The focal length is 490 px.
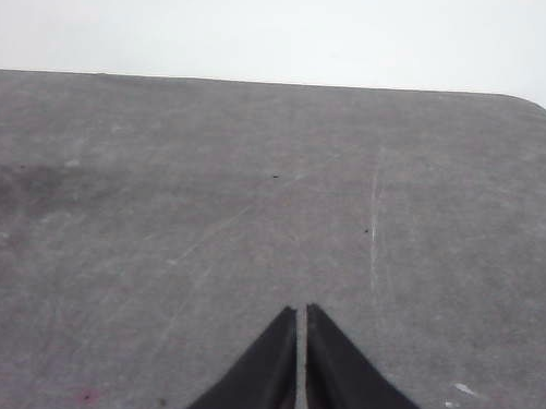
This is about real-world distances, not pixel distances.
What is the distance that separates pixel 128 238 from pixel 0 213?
0.10 m

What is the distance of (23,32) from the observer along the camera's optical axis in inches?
26.78

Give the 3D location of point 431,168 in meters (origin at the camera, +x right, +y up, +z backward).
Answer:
(0.159, 0.036, -0.489)

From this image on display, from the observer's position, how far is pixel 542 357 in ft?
0.92

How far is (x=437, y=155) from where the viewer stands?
516 millimetres

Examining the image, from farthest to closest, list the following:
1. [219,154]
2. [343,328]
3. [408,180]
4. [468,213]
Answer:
[219,154], [408,180], [468,213], [343,328]

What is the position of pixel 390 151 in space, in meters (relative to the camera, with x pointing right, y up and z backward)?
(0.126, 0.057, -0.522)

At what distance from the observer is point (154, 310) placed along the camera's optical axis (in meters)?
0.30

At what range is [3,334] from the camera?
0.926ft

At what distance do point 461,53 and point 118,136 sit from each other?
46.9 cm

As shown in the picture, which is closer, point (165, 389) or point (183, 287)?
point (165, 389)

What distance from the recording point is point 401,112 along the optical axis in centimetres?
62.9

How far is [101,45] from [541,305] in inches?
24.34

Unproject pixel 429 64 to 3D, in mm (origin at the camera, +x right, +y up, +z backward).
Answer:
(220, 196, -683)

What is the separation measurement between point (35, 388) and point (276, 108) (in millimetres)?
439

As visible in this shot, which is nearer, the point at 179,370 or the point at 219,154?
the point at 179,370

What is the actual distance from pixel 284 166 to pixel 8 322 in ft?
0.88

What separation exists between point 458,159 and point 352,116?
151mm

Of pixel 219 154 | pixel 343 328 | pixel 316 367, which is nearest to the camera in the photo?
pixel 316 367

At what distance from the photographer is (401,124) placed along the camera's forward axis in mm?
590

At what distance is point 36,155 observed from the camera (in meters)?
0.47

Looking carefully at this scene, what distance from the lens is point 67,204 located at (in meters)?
0.40

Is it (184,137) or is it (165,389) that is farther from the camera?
(184,137)
